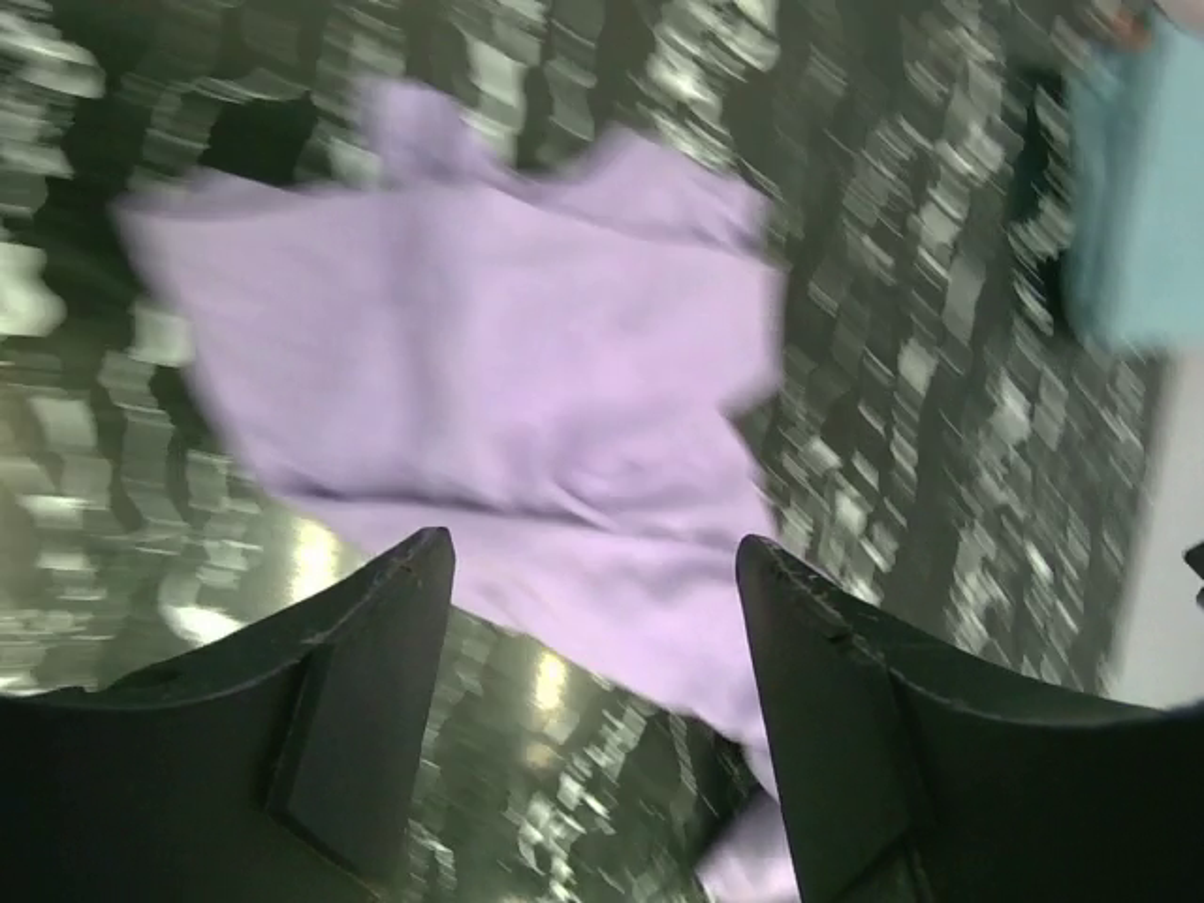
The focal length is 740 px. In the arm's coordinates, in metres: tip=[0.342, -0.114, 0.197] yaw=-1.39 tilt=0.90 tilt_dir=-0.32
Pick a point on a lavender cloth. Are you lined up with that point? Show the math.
Lavender cloth: at (486, 352)
Where the gripper would land if lowered vertically: (372, 459)
Offset right in the image ~ 0.043 m
Offset up in the image ~ 0.044 m
Image right, in the arm's axes = (cos(yaw), sin(yaw)) = (cos(-1.39), sin(-1.39)) = (0.180, -0.984)
Image up, in the arm's axes = (-sin(yaw), cos(yaw)) = (0.984, 0.180)
Move = offset right * image right + offset up * image up = 0.043 * (0.180, -0.984) + 0.044 * (0.984, 0.180) = (0.051, -0.034) m
Target = tip + move = (0.342, -0.114) + (0.051, -0.034) = (0.393, -0.148) m
Length of the move = sqrt(0.051**2 + (-0.034)**2) = 0.061 m
Lined up (within 0.02 m)? 0.061 >= 0.02, so no
